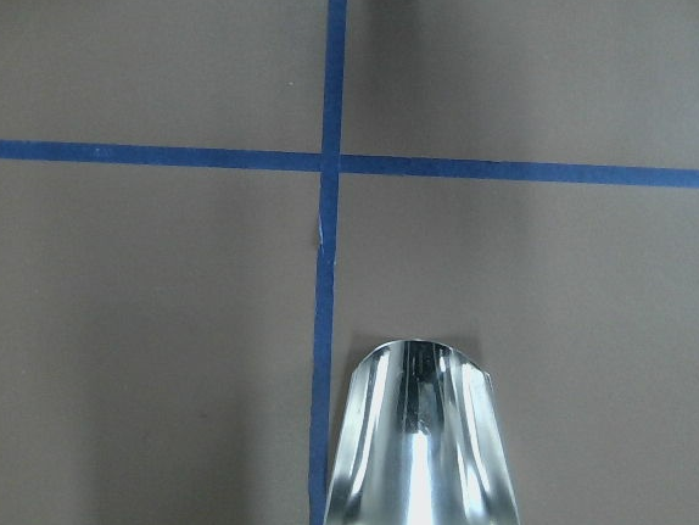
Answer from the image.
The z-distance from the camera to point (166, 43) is 31 cm.
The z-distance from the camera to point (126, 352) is 31 cm.
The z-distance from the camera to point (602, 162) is 32 cm.
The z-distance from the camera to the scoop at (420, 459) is 29 cm.
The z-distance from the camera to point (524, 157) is 32 cm.
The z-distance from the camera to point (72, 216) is 31 cm.
